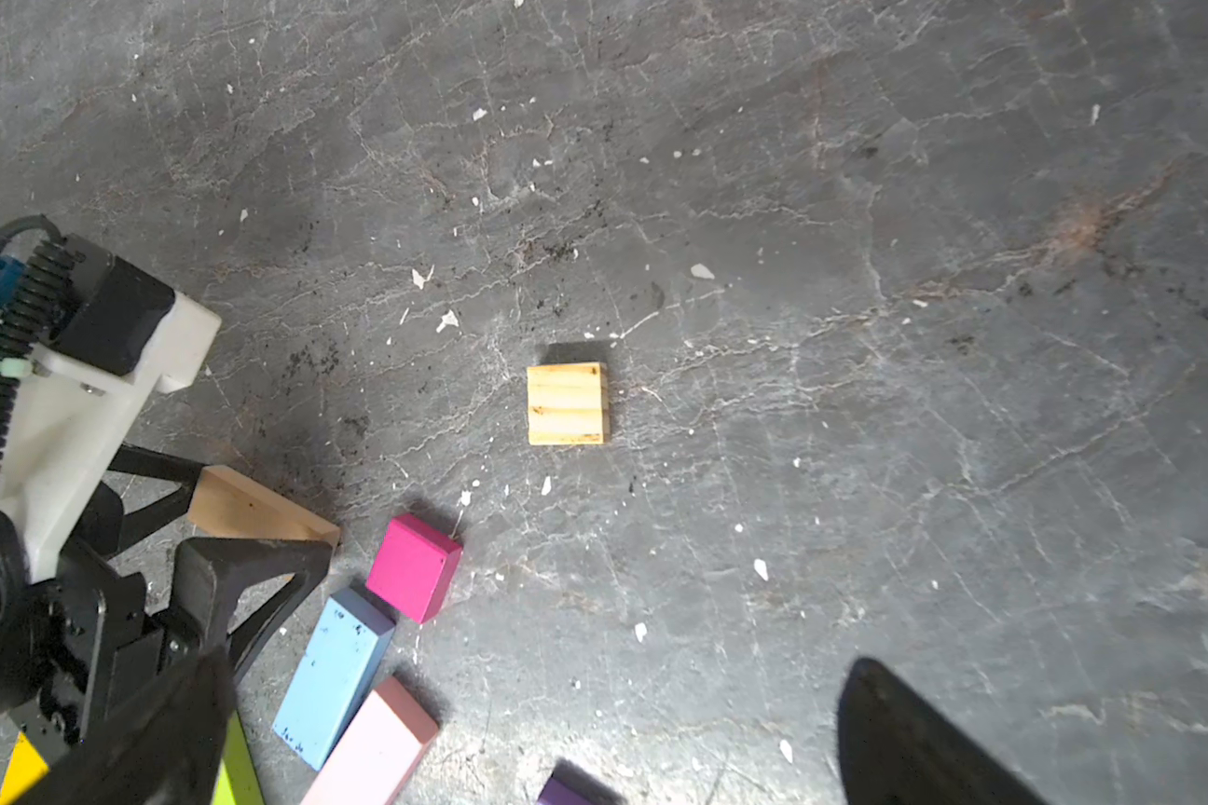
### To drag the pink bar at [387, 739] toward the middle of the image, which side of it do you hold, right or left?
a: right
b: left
a: right

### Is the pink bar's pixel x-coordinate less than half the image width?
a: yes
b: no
a: yes

